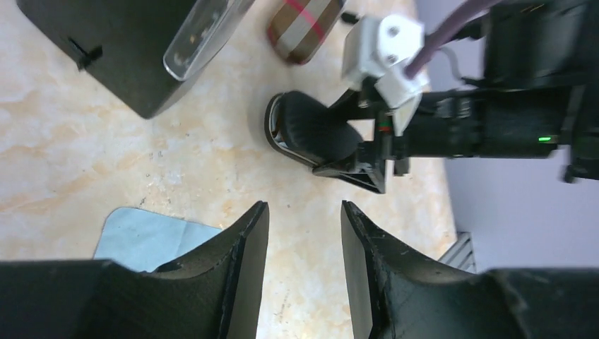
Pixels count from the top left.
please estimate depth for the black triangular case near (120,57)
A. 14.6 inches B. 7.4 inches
B. 7.4 inches

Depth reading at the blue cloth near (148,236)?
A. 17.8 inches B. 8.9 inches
B. 8.9 inches

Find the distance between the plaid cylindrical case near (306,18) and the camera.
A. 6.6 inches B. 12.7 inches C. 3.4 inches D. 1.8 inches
B. 12.7 inches

